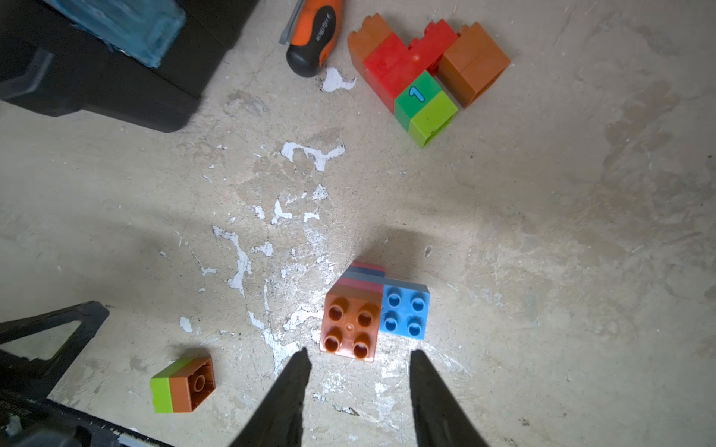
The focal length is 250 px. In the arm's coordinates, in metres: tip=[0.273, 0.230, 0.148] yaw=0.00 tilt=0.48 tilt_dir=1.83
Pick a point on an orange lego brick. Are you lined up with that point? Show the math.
Orange lego brick: at (351, 309)
Spot straight below the gripper: (368, 323)
Offset right in the image ~ -0.009 m
Offset up in the image ~ 0.006 m
Image right, in the arm's axes = (cos(yaw), sin(yaw)) = (cos(0.00), sin(0.00)) = (1.000, 0.000)
Image up, in the arm's axes = (-sin(yaw), cos(yaw)) = (0.000, 1.000)
Move = offset right * image right + offset up * image up = -0.009 * (1.000, 0.000) + 0.006 * (0.000, 1.000) = (-0.009, 0.006) m
Goal = tip + move = (0.273, 0.230) + (-0.009, 0.006) = (0.264, 0.236) m
Length of the move = sqrt((-0.009)**2 + 0.006**2) = 0.011 m
Lined up (within 0.02 m)? 0.011 < 0.02, so yes
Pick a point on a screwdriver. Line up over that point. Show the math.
Screwdriver: at (314, 22)
Spot straight below the gripper: (368, 323)
Offset right in the image ~ -0.050 m
Offset up in the image ~ 0.201 m
Image right, in the arm's axes = (cos(yaw), sin(yaw)) = (cos(0.00), sin(0.00)) = (1.000, 0.000)
Image up, in the arm's axes = (-sin(yaw), cos(yaw)) = (0.000, 1.000)
Move = offset right * image right + offset up * image up = -0.050 * (1.000, 0.000) + 0.201 * (0.000, 1.000) = (-0.050, 0.201) m
Goal = tip + move = (0.273, 0.230) + (-0.050, 0.201) = (0.223, 0.431) m
Length of the move = sqrt((-0.050)**2 + 0.201**2) = 0.207 m
Lined up before moving (within 0.02 m)? 0.207 >= 0.02, so no
